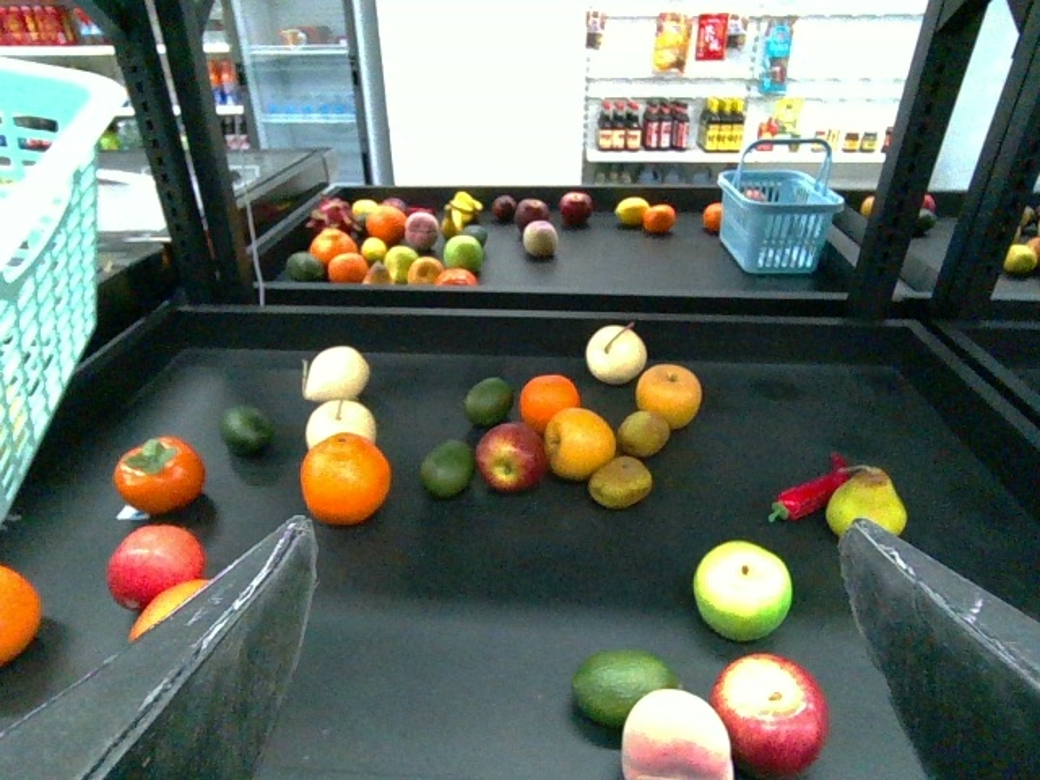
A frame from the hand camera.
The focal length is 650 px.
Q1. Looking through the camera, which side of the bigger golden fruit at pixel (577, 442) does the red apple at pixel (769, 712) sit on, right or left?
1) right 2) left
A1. 1

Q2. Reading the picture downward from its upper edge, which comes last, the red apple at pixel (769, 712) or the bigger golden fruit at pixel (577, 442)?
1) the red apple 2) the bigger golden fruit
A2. 1

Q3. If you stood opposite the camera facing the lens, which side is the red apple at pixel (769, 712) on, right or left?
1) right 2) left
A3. 2

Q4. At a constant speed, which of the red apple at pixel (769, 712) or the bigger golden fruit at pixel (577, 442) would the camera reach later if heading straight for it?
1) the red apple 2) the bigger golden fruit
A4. 2

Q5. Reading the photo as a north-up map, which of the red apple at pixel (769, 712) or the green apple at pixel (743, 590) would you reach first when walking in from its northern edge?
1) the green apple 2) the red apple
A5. 1

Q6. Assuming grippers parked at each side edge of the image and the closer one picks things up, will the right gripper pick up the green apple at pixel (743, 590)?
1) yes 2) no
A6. 1

